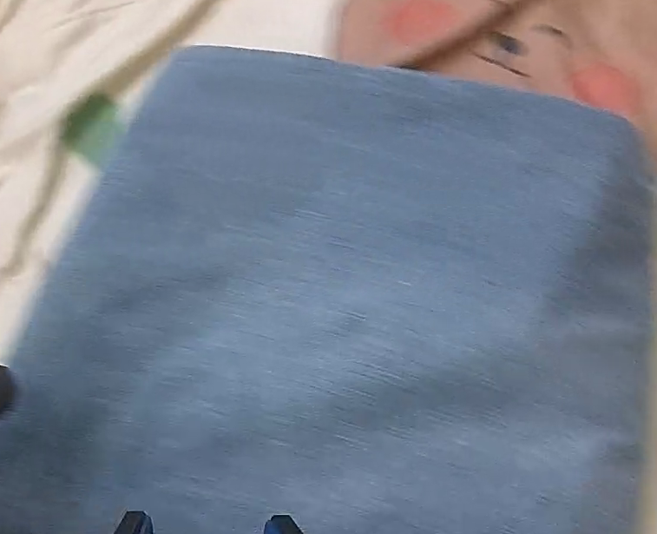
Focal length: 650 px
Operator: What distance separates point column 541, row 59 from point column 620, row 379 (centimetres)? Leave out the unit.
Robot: 17.2
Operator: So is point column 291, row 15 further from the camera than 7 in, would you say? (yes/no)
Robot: Yes
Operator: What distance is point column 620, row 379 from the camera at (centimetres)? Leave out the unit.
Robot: 20.3
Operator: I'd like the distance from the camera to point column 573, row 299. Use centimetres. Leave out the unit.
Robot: 20.5
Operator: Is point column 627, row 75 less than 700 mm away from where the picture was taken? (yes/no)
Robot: Yes
